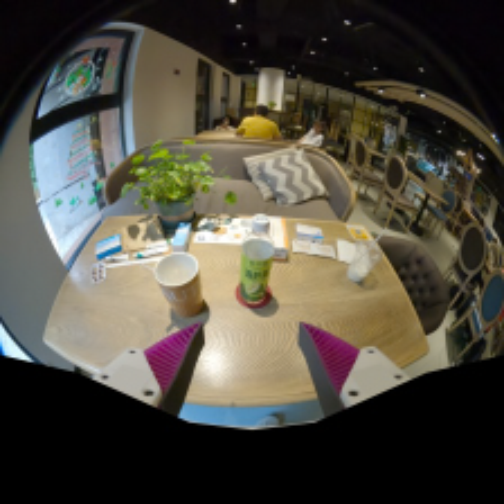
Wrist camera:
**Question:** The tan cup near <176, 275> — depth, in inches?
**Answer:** Around 15.7 in.

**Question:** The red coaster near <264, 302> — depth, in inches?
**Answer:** Around 18.2 in.

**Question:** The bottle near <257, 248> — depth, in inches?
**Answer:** Around 13.6 in.

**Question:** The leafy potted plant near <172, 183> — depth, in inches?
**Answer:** Around 20.8 in.

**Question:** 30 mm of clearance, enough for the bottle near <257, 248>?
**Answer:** No.

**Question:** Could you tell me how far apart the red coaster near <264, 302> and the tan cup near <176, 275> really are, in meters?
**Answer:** They're about 0.214 m apart.

